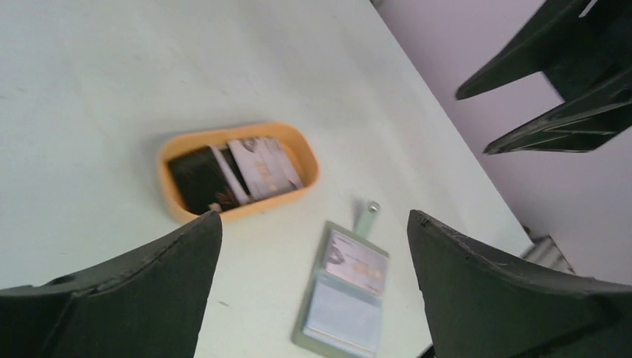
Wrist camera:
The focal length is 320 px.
Operator: If you stretched a string from point <614, 57> straight to point <17, 25>, how long would it be in inches?
Robot: 22.5 in.
Operator: depth of point <276, 311>
(in inches)
Robot: 13.9 in.
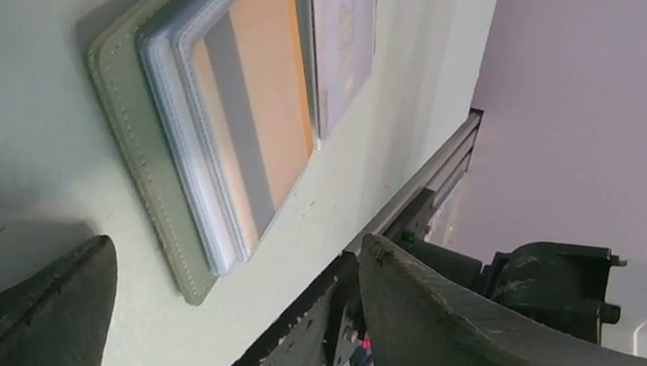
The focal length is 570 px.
Operator: If you stretched a string from point <596, 120> straight to point <263, 112>, how long would it be in inches?
Robot: 22.3 in.
Operator: depth of point <596, 120>
(in inches)
Robot: 25.7 in.
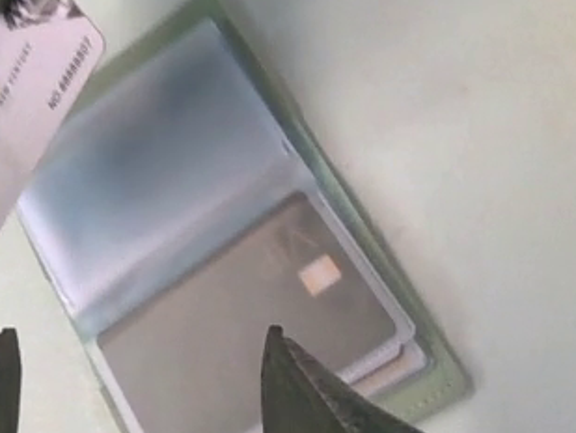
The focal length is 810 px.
Operator: If you stretched a string from point <532, 297> straight to point <517, 271>, how long would it be in inches?
Robot: 0.3 in.
Operator: depth of point <532, 297>
(in inches)
Robot: 9.6 in.
